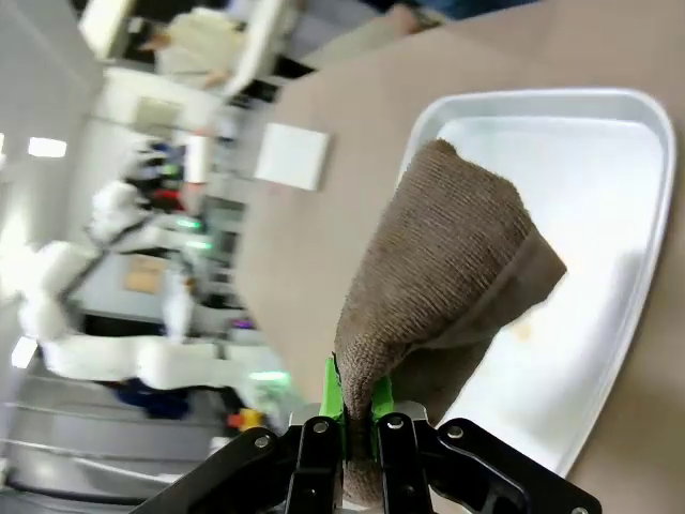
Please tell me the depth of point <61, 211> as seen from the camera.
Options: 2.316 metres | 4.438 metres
4.438 metres
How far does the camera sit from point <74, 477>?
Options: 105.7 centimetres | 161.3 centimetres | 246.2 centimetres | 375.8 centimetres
246.2 centimetres
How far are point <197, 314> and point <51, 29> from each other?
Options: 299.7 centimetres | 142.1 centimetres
299.7 centimetres
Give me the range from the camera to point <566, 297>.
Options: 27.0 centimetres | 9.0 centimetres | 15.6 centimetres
27.0 centimetres
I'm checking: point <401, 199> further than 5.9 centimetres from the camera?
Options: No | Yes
Yes
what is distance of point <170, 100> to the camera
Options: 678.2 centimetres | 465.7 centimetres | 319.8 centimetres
465.7 centimetres
